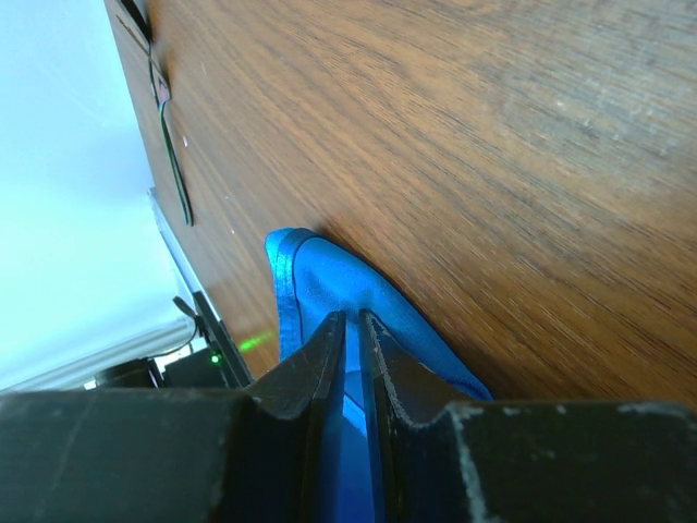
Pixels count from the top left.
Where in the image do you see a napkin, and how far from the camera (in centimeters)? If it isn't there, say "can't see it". x=310, y=278, 15.7 centimeters
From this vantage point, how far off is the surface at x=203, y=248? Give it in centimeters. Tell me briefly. The distance from the camera to the surface at x=203, y=248 is 41.2 centimeters.
